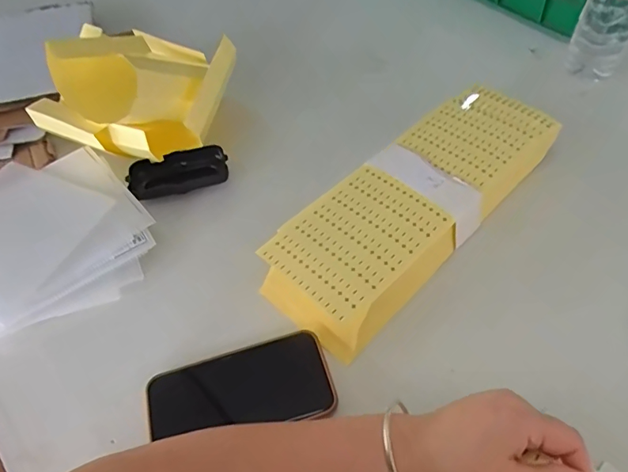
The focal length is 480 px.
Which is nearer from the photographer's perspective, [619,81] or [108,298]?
[108,298]

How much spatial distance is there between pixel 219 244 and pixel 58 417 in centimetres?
25.5

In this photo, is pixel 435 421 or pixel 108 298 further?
pixel 108 298

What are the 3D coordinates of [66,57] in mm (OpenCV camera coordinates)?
(-278, -200, 543)

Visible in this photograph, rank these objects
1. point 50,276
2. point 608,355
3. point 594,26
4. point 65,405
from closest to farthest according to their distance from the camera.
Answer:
point 608,355 < point 50,276 < point 65,405 < point 594,26

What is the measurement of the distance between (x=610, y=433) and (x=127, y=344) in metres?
0.456

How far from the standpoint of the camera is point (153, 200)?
536mm

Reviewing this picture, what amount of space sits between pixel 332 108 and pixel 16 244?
0.405 metres

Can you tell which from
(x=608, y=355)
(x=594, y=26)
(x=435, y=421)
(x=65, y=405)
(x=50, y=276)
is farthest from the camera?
(x=594, y=26)

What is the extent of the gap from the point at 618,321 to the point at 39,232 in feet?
1.771

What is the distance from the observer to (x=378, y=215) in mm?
458

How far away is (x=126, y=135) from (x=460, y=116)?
14.37 inches

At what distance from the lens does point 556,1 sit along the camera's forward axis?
0.670 meters

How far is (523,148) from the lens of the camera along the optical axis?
50.1 cm

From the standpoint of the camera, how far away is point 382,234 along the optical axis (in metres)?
0.447

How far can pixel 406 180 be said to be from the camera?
480 millimetres

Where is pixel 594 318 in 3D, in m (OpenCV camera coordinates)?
(0.249, 0.073, 0.428)

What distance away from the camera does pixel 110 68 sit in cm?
60.8

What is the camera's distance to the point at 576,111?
62.6 cm

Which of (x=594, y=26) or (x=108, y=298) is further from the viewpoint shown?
(x=594, y=26)

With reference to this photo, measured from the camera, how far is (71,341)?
0.484 m

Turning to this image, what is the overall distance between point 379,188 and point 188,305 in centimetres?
24.9

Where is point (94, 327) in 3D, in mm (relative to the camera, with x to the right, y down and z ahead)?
(-221, 92, 486)
